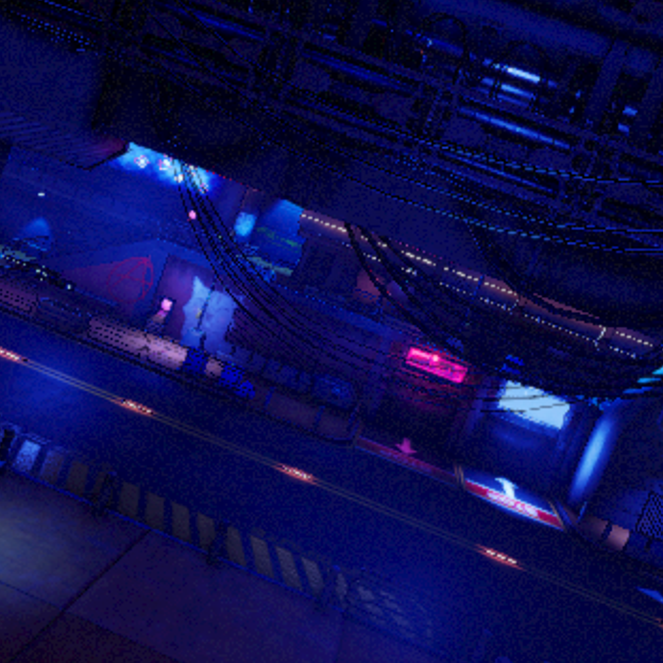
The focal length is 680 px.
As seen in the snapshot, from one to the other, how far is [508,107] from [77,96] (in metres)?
8.92

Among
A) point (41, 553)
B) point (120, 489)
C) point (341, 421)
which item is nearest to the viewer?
point (41, 553)

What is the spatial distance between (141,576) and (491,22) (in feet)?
41.5

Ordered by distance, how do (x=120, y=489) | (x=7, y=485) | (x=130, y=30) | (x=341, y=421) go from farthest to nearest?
(x=341, y=421)
(x=120, y=489)
(x=7, y=485)
(x=130, y=30)

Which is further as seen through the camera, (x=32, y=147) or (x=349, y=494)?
(x=349, y=494)

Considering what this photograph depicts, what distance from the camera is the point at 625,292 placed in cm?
1357

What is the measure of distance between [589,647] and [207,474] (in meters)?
12.0

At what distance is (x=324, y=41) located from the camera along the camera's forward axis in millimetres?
10185

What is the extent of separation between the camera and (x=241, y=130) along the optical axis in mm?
14359

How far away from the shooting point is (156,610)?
1345 cm

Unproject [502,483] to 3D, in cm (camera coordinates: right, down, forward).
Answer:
(821, 721, 3261)

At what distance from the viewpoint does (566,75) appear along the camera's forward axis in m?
11.4

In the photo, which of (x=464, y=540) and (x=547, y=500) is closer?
(x=464, y=540)

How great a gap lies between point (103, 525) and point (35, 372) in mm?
10445

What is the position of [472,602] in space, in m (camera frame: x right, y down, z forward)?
(3.97, 7.54, 19.19)

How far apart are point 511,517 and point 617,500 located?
7.21m

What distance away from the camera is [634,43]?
1096 centimetres

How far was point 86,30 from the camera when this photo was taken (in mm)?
10899

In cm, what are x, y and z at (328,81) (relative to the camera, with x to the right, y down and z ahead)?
(-4, -383, 1028)

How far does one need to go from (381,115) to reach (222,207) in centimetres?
3839

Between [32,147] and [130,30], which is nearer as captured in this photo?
[130,30]

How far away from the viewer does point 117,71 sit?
1415 cm

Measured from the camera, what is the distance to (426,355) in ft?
111
